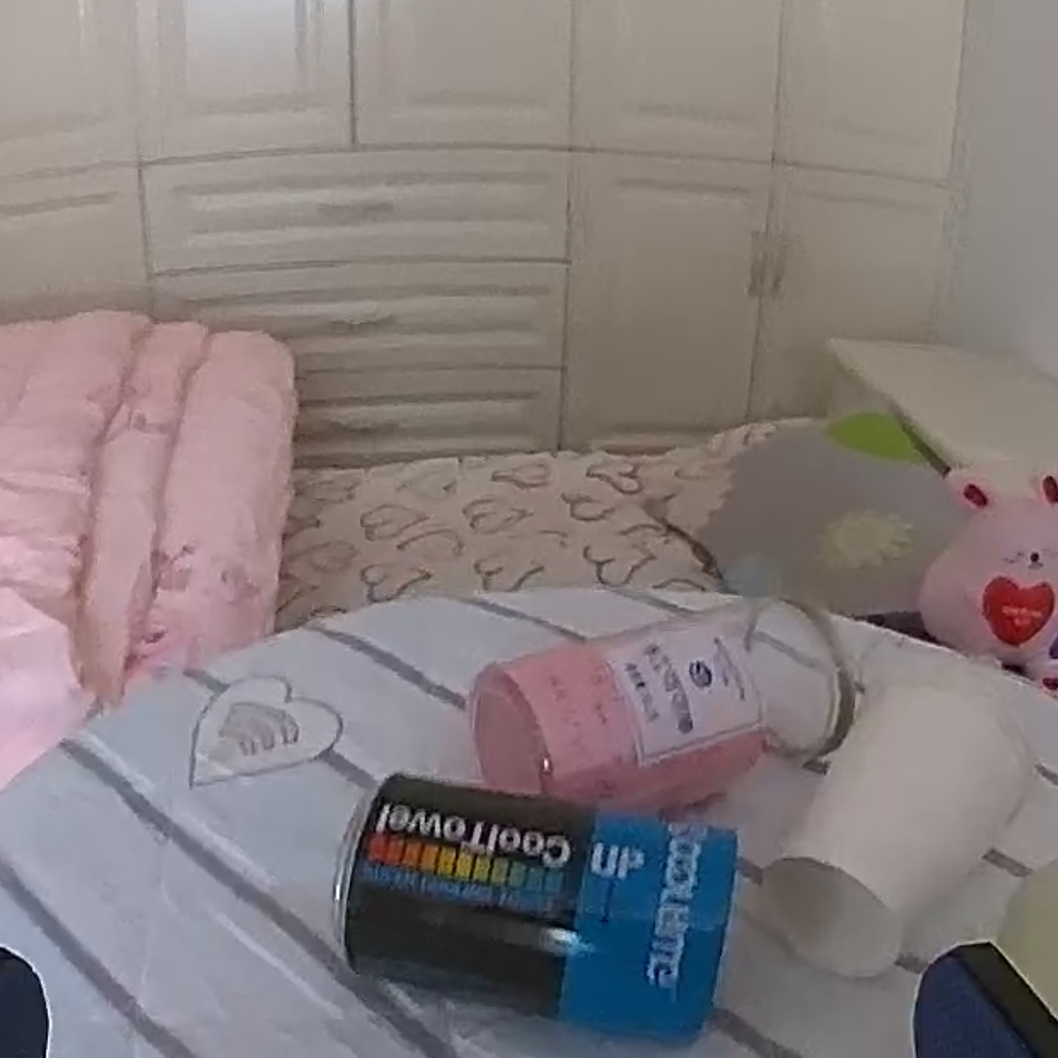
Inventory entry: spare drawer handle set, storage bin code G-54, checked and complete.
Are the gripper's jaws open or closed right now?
The gripper is open, with its two dark tips far apart at the bottom corners.
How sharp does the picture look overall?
It looks rather soft and slightly smeared, with fine details blurred.
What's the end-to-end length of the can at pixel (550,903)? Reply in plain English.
I make the can at pixel (550,903) about 10.9 cm.
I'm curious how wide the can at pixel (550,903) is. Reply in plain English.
Something like 6.2 cm.
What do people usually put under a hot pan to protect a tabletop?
A trivet
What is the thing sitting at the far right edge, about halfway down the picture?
It is a pink plush toy with a red heart on its front.
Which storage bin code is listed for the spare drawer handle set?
The listed storage bin code is G-54.
